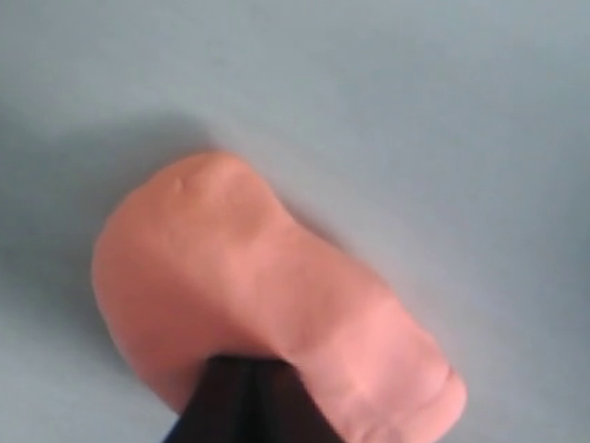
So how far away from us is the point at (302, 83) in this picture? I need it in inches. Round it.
4 inches

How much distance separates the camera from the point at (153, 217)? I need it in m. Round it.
0.10 meters

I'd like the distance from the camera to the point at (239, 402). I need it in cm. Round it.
10 centimeters

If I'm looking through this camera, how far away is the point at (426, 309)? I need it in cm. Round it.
11 centimeters

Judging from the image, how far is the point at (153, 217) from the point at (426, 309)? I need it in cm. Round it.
4 centimeters

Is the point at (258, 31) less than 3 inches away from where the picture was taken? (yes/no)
No

